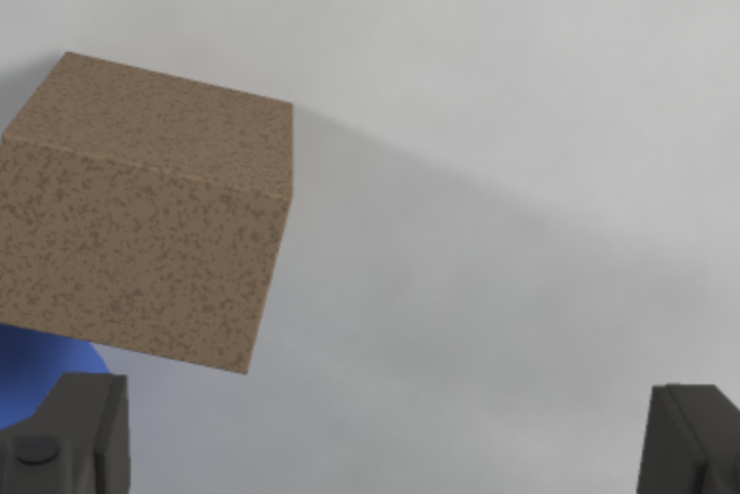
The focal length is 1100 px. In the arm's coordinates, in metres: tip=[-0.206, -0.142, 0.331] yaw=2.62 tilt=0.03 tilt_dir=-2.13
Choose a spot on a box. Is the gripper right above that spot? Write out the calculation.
Box: pixel (139, 212)
Spot straight below the gripper: (327, 4)
Gap right in the picture ≈ -0.054 m
Gap up in the picture ≈ -0.042 m
Picture right, in the arm's axes = (cos(yaw), sin(yaw)) = (cos(2.62), sin(2.62)) = (-0.867, 0.498)
Picture up, in the arm's axes = (-sin(yaw), cos(yaw)) = (-0.498, -0.867)
Move = gap right × picture right + gap up × picture up = -0.054 × (-0.867, 0.498) + (-0.042) × (-0.498, -0.867) = (0.068, 0.010) m
Target = tip + move = (-0.206, -0.142) + (0.068, 0.010) = (-0.138, -0.132) m
Length of the move = √(0.068² + 0.010²) = 0.069 m
Lined up (within 0.02 m)? 0.069 ≥ 0.02, so no
